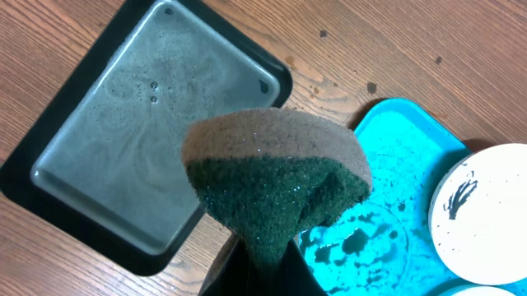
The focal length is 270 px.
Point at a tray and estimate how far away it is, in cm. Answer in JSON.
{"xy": [173, 70], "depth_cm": 29.7}
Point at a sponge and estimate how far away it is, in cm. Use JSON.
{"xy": [275, 163], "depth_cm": 6.4}
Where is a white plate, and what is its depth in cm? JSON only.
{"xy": [478, 205], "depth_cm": 34.4}
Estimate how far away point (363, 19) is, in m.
0.327
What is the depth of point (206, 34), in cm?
29.9
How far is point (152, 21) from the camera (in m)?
0.292
